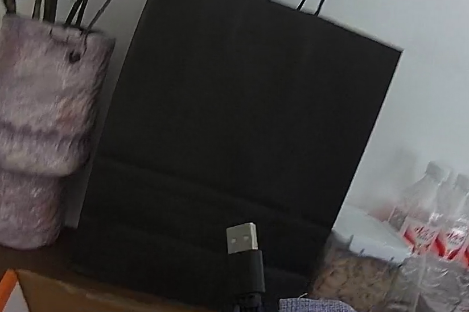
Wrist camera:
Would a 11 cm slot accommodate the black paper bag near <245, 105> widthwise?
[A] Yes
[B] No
[B] No
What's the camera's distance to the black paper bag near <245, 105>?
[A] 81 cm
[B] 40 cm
[B] 40 cm
